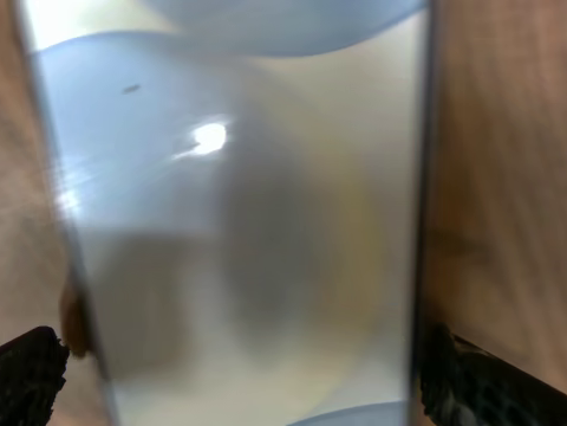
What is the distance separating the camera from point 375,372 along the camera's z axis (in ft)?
0.307

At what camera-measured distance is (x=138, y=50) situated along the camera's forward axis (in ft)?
0.236

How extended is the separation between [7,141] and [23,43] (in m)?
0.022

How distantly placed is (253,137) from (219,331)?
0.151 feet

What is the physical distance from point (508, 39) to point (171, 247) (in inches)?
3.23

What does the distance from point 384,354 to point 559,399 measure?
3.5 centimetres

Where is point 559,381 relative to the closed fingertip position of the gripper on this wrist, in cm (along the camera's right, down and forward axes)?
(8.1, 1.0, 1.1)

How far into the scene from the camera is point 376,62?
3.03 inches

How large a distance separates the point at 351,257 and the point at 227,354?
0.123 ft

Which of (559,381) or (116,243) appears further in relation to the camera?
(559,381)

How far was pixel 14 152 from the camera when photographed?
0.082 meters

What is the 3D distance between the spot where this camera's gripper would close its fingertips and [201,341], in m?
0.011

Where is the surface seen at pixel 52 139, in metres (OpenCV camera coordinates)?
(-0.050, -0.016, 0.079)

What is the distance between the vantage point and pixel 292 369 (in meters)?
0.093

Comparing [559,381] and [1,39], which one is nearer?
[1,39]

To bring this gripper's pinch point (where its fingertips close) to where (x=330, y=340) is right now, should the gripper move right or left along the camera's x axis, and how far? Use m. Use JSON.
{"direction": "right", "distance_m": 0.021}

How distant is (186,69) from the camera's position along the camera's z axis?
0.074m

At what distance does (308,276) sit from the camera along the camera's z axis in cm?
8.9

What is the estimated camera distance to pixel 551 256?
0.095 meters

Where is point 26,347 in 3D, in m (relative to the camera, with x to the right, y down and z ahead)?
(-0.055, 0.029, 0.077)

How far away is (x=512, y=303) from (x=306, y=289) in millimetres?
51

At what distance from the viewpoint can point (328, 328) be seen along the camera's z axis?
0.091 m

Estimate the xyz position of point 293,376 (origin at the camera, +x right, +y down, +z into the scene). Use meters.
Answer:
(0.002, 0.040, 0.093)
